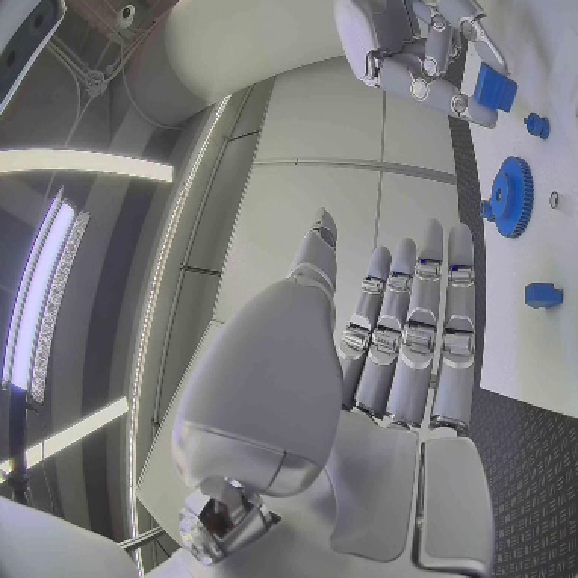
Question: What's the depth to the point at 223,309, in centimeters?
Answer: 127 cm

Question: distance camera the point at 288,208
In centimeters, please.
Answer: 117 cm

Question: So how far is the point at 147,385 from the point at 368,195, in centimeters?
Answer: 238 cm

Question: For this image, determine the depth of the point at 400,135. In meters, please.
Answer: 0.94 m

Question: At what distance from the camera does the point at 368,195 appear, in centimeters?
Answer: 98 cm

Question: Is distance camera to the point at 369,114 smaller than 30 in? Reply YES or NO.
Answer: NO

